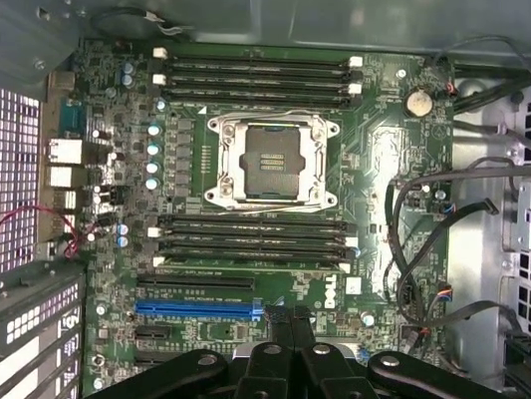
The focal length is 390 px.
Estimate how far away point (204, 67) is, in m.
0.309
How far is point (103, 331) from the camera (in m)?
0.308
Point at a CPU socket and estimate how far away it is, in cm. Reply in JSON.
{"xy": [271, 170], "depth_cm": 30.8}
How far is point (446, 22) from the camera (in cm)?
25.2
